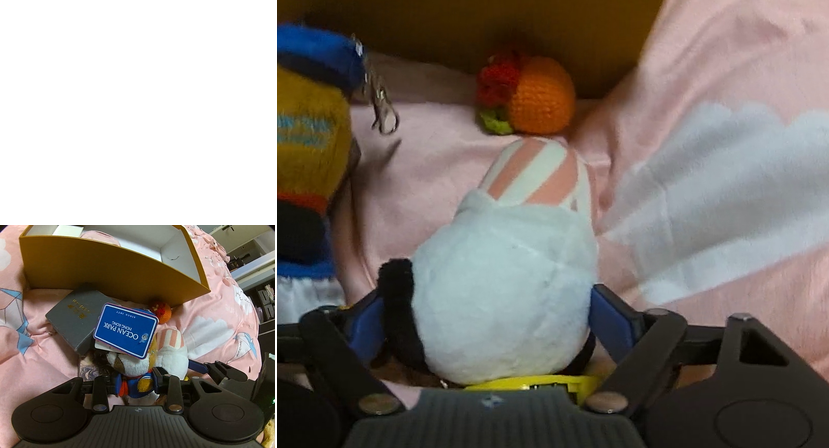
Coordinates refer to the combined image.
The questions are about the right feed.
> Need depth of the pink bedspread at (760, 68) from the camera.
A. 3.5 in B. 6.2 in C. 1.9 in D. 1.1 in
B. 6.2 in
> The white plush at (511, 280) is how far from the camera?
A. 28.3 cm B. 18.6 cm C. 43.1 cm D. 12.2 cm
D. 12.2 cm
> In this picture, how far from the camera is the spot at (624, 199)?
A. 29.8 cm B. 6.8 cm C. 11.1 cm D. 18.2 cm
D. 18.2 cm
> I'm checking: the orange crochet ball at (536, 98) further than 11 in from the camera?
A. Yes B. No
B. No
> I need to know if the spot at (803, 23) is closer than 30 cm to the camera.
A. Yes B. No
A. Yes
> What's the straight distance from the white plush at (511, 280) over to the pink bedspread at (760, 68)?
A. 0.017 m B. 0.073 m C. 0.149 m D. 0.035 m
C. 0.149 m
